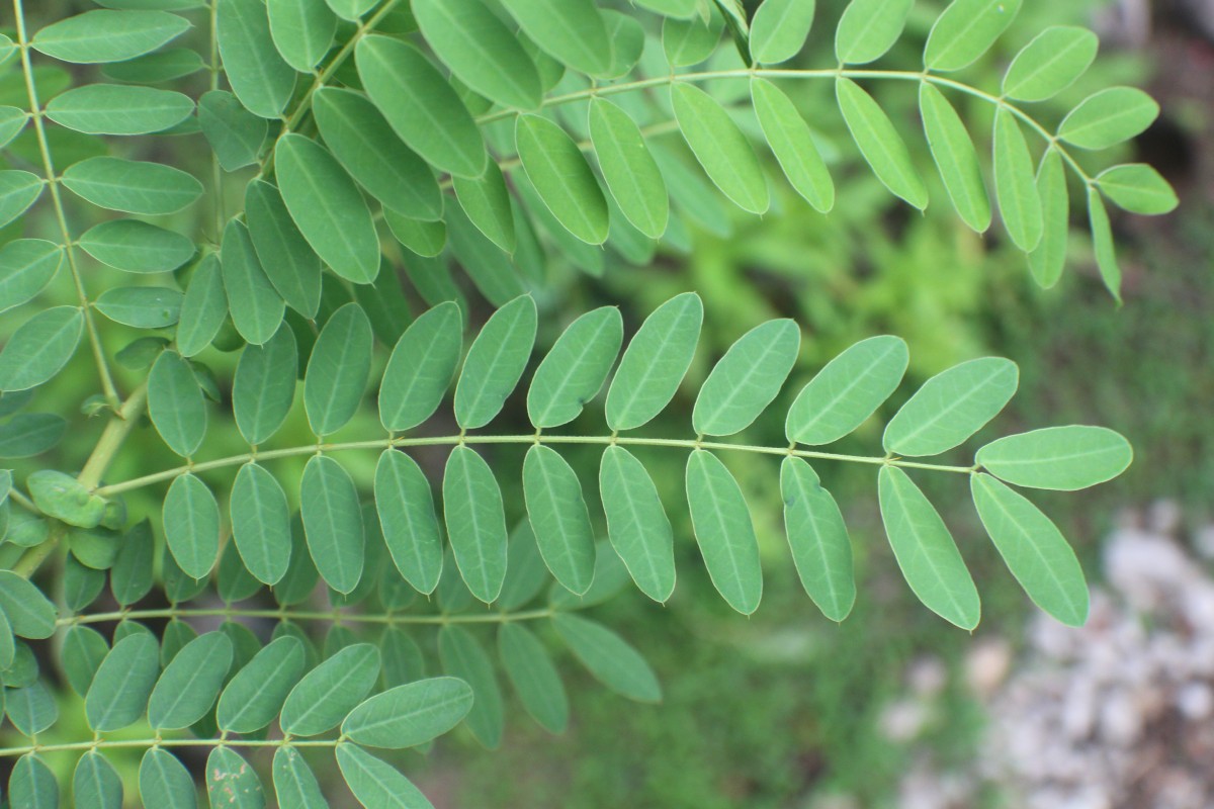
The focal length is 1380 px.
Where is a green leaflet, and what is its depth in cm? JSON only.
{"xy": [817, 540], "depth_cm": 25.8}
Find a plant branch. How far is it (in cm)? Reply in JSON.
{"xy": [509, 439], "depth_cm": 25.4}
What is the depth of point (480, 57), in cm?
22.5
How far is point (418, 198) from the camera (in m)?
0.238
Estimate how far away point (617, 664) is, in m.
0.331
